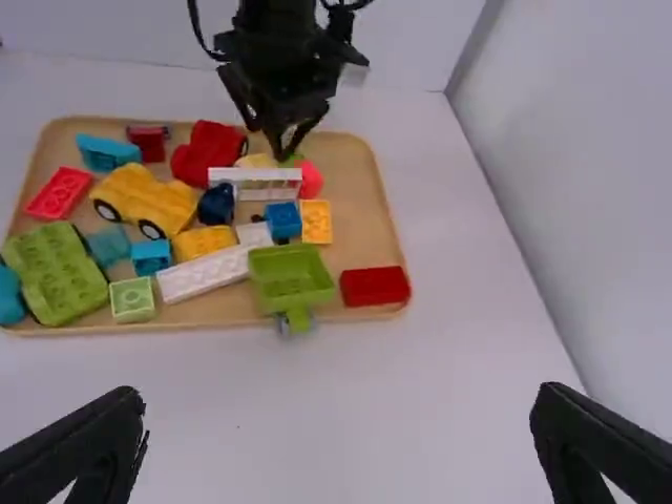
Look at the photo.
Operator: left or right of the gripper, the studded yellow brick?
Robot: left
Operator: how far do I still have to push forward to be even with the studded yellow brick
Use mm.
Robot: 290
